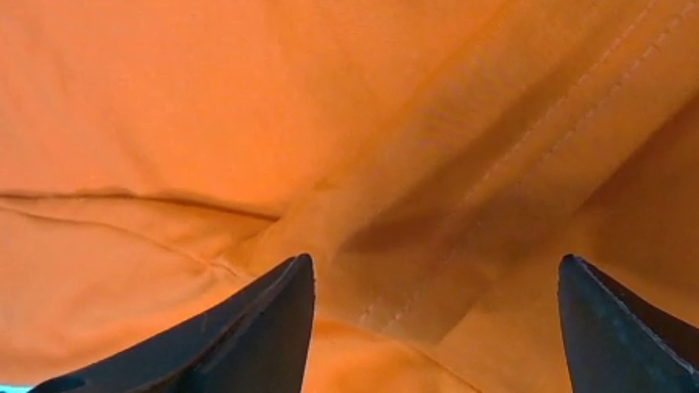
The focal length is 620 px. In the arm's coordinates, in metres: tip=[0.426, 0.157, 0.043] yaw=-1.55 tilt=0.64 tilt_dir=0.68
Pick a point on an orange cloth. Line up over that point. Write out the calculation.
Orange cloth: pixel (439, 52)
Going straight down, the gripper lands at: (458, 247)
Gap right in the image: about -0.011 m
Gap up in the image: about 0.048 m
Image right, in the arm's axes = (cos(yaw), sin(yaw)) = (cos(-1.55), sin(-1.55)) = (0.021, -1.000)
Image up, in the arm's axes = (-sin(yaw), cos(yaw)) = (1.000, 0.021)
Move = gap right * image right + gap up * image up = -0.011 * (0.021, -1.000) + 0.048 * (1.000, 0.021) = (0.048, 0.012) m
New position = tip + move = (0.426, 0.157) + (0.048, 0.012) = (0.474, 0.169) m
Distance to move = sqrt(0.048^2 + 0.012^2) = 0.049 m
Lined up before the move (within 0.02 m)? 0.049 >= 0.02, so no
